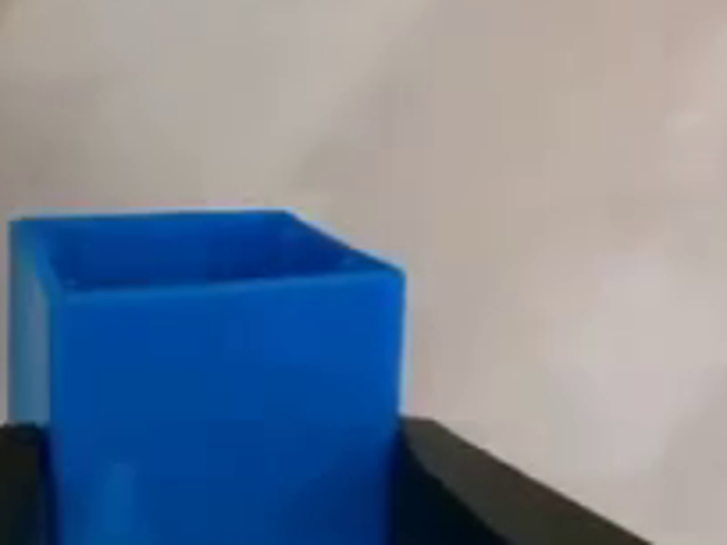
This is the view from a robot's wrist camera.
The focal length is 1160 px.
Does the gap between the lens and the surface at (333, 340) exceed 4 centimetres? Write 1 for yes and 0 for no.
1
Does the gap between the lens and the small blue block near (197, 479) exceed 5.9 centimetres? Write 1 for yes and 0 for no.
1
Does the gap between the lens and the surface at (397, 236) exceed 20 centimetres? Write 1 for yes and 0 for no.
0
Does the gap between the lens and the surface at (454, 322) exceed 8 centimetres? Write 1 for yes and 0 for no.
1
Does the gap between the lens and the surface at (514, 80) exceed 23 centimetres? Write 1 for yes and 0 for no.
0
